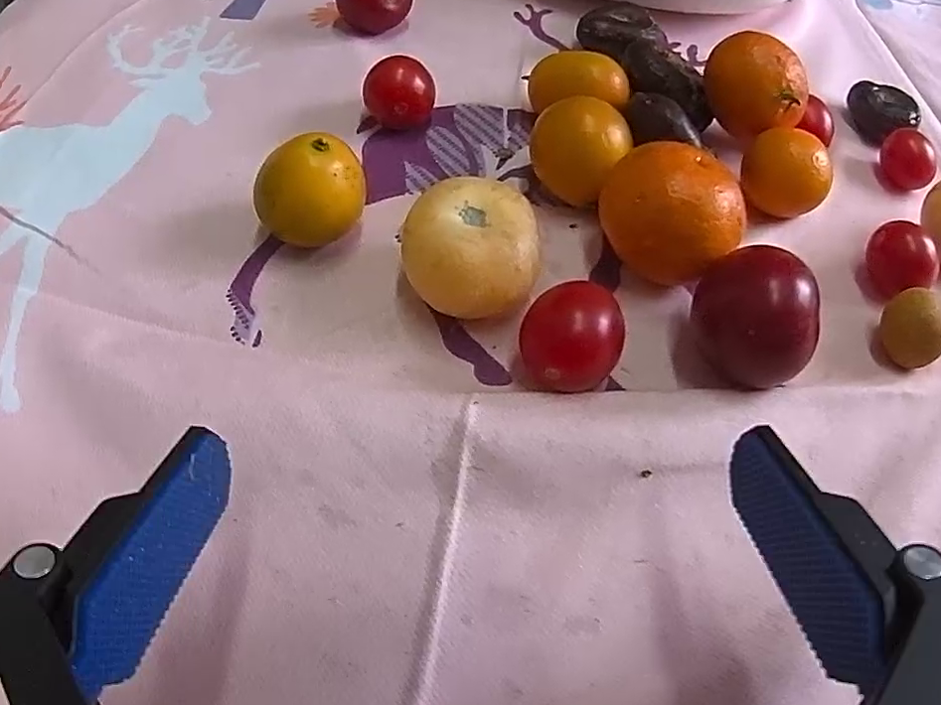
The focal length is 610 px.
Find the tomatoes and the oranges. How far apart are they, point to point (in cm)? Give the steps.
Tomatoes: pixel (572, 336), depth: about 15.6 cm
Oranges: pixel (672, 211), depth: about 16.9 cm
Difference in the image plane: about 4.6 cm
Depth difference = 16.9 - 15.6 = 1.3 cm
Distance = sqrt(difference in the image plane^2 + depth difference^2) = sqrt(4.6^2 + 1.3^2) = 4.8 cm
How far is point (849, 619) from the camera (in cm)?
6.2
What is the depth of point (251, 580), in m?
0.128
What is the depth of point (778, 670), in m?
0.112
